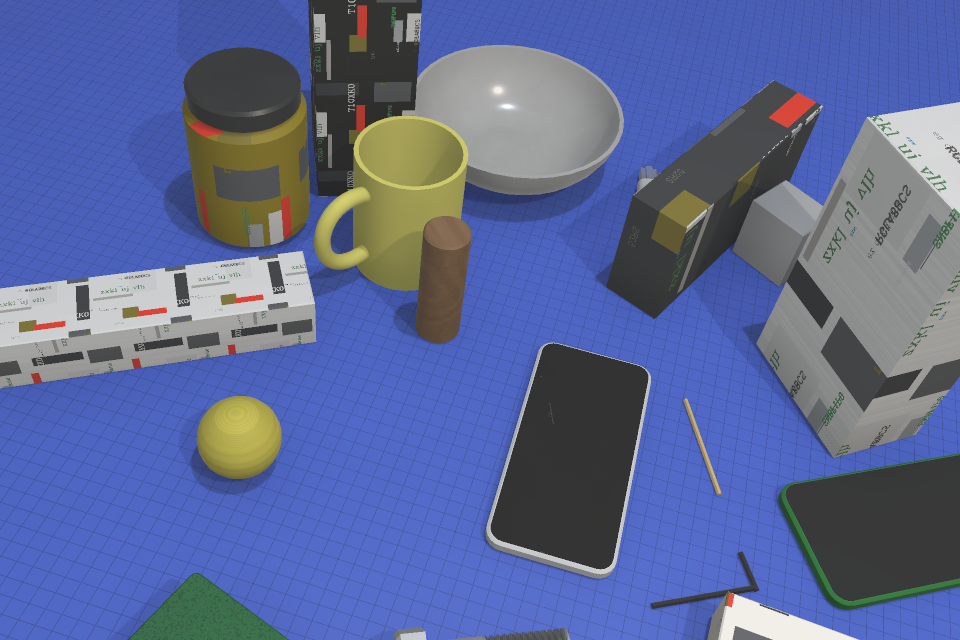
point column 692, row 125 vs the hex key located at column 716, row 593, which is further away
Of point column 692, row 125 and the hex key located at column 716, row 593, the one farther from the camera is point column 692, row 125.

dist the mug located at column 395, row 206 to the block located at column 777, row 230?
A straight line from the mug located at column 395, row 206 to the block located at column 777, row 230 would be 25.7 centimetres long.

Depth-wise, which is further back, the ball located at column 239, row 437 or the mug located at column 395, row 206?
Between the ball located at column 239, row 437 and the mug located at column 395, row 206, the more distant from the lens is the mug.

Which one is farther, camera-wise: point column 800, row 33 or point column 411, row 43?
Out of point column 800, row 33 and point column 411, row 43, the one further from the camera is point column 800, row 33.

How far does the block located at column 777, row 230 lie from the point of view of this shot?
The photo places the block located at column 777, row 230 at a depth of 66.0 centimetres.

